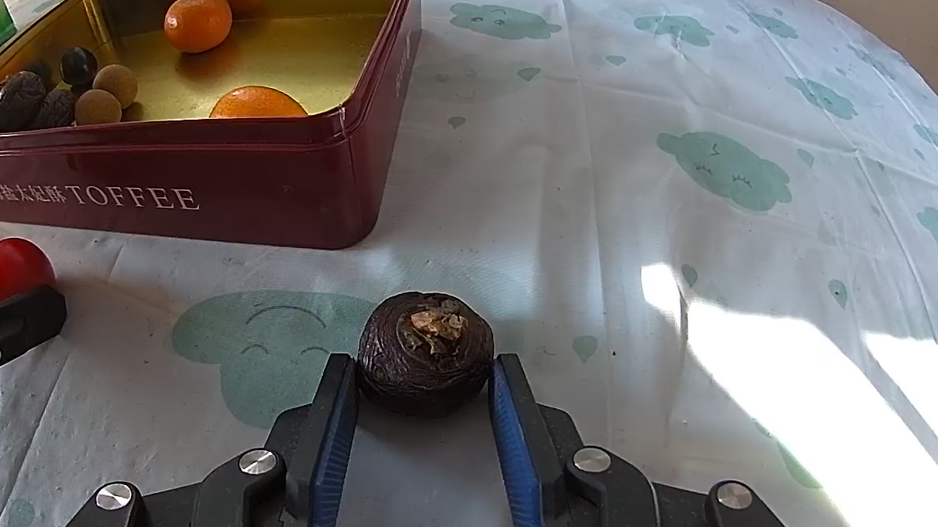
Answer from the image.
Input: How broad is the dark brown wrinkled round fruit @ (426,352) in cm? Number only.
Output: 3.2
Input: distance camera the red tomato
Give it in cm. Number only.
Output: 12.4
